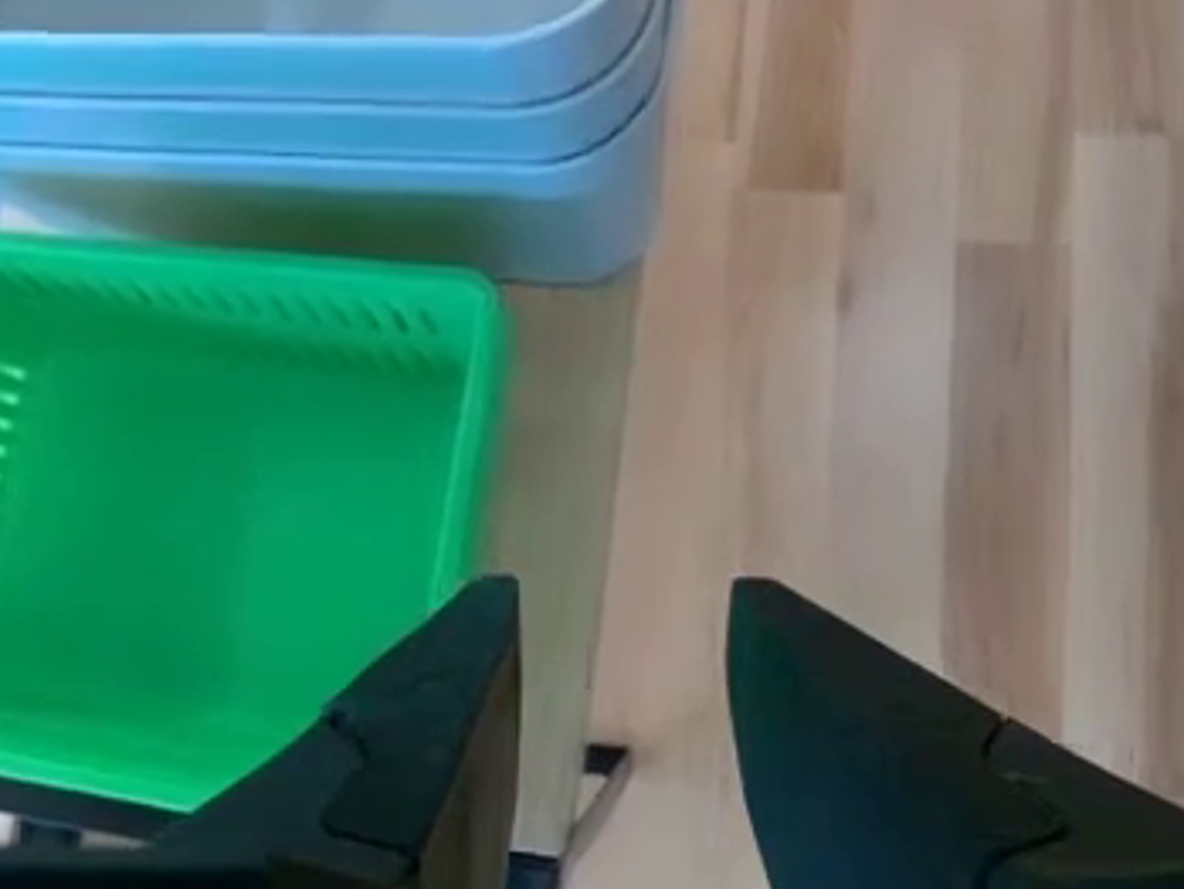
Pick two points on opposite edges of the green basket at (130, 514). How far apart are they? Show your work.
Actual span ≈ 11.9 cm
Opposite edges: (86, 792), (155, 247)
Span in pixels = sqrt((155 - 86)^2 + (792 - 247)^2) = 549 px
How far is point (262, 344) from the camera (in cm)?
28.2
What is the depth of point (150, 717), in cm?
27.7
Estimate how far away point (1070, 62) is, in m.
0.444
